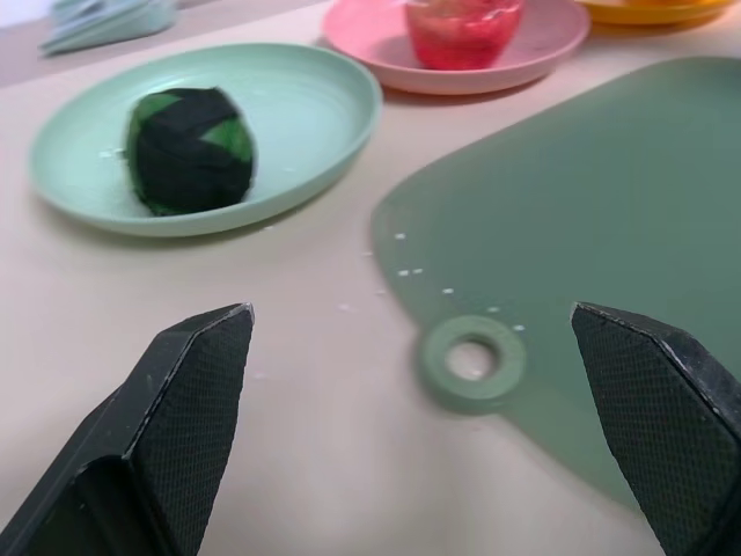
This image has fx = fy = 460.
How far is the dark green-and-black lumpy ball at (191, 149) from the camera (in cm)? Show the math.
Physical size ≈ 5.9 cm
Opposite edges: (128, 161), (251, 138)
Apparent size = sqrt((251 - 128)^2 + (161 - 138)^2) = 125 px
Depth = focal length * physical size / apparent size = 460 * 5.9 / 125 = 21.7 cm
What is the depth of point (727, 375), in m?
0.07
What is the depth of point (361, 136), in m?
0.24
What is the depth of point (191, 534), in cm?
6.8
